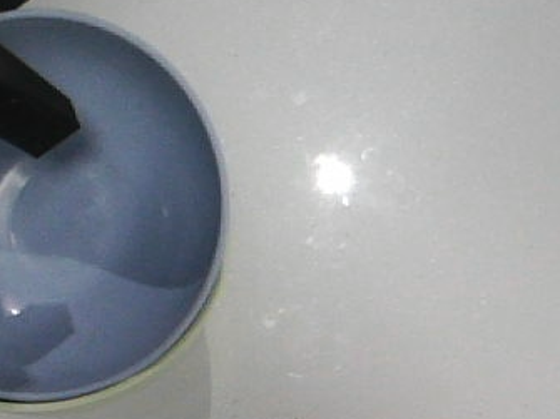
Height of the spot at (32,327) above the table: 2 centimeters
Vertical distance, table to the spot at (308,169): 0 centimeters
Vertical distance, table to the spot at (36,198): 2 centimeters
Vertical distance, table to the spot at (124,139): 5 centimeters
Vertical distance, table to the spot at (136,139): 5 centimeters
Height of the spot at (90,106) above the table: 6 centimeters
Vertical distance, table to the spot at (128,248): 2 centimeters
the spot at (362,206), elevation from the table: 0 centimeters
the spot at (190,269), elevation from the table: 4 centimeters
